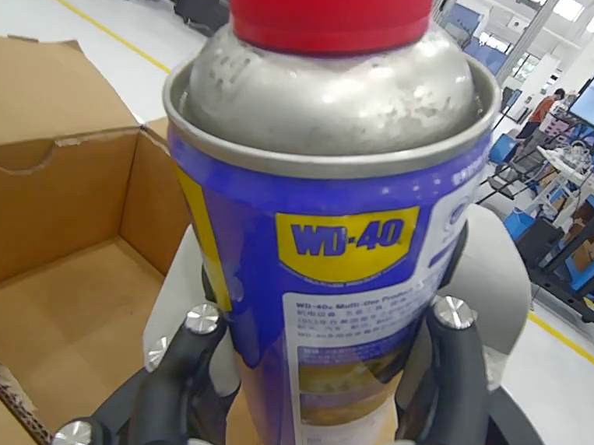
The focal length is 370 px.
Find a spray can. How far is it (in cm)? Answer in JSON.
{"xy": [328, 170], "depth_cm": 5.6}
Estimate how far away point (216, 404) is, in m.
0.089
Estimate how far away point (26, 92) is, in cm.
31.7
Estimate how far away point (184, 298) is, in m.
0.098
